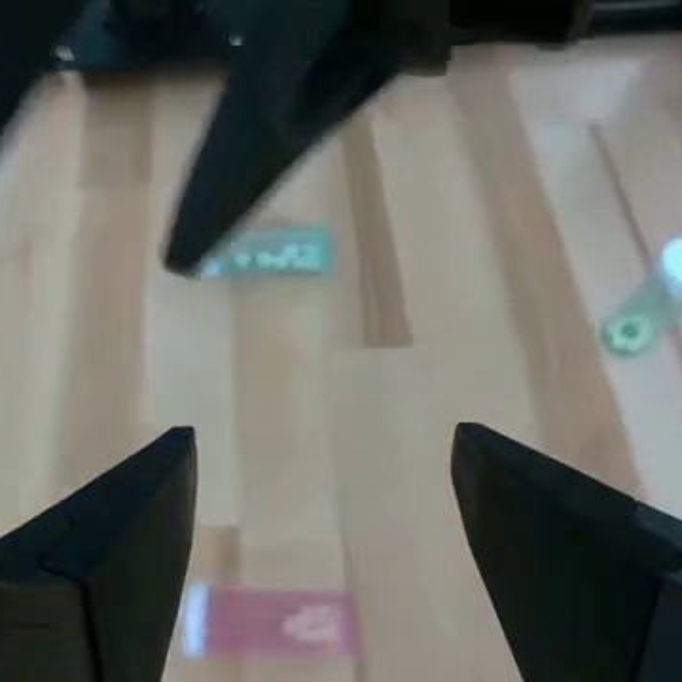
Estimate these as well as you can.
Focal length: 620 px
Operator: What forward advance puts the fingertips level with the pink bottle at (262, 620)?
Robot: 9.5 centimetres.
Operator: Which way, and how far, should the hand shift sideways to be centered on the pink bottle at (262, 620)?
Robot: Left by 1.3 centimetres.
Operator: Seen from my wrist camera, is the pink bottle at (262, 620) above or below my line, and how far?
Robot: Down by 13.0 centimetres.
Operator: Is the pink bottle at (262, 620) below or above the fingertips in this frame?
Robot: Below.
